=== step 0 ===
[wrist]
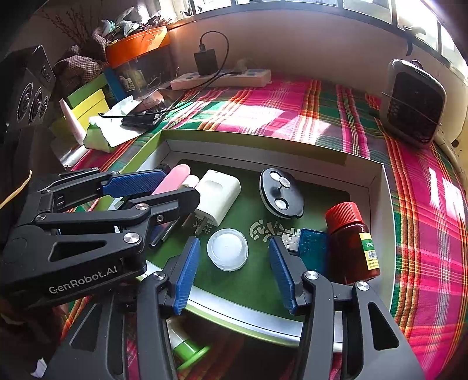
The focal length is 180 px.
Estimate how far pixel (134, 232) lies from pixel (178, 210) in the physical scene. ~4.1cm
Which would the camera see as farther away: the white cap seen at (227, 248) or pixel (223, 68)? pixel (223, 68)
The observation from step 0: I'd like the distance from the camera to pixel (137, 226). ~8.0cm
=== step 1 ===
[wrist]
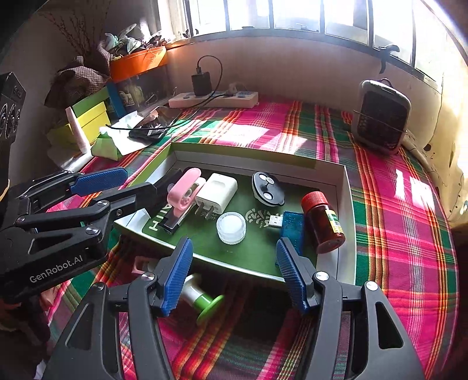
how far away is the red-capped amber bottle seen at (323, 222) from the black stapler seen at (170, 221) ~15.1cm
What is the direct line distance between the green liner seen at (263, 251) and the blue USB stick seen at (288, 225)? ~3.4cm
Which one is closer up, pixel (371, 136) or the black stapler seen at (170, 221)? the black stapler seen at (170, 221)
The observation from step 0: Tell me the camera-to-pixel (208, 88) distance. ~36.8cm
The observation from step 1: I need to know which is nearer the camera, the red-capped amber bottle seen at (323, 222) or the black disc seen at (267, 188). the red-capped amber bottle
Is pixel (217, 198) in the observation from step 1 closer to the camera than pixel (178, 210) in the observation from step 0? no
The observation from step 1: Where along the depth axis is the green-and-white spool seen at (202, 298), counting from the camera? ~11.8cm
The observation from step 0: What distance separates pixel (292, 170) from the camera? ~16.7cm
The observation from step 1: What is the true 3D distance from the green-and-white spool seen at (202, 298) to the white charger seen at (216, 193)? ~10.8cm
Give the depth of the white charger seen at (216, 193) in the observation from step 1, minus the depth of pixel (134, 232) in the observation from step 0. 12.2cm
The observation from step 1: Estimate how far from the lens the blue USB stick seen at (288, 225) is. ~16.4cm
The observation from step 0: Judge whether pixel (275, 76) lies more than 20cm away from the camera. yes
